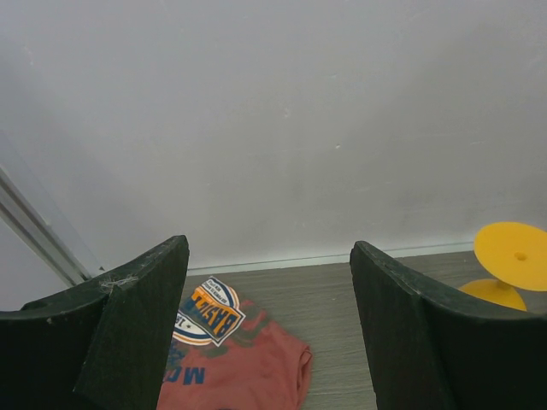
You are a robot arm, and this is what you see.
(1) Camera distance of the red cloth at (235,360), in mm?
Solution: about 483 mm
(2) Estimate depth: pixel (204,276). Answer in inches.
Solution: about 24.2 in
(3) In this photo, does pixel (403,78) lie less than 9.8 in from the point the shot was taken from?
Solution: no
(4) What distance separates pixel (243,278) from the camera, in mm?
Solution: about 599 mm
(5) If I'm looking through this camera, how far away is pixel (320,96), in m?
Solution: about 0.414 m
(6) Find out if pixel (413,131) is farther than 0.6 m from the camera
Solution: no
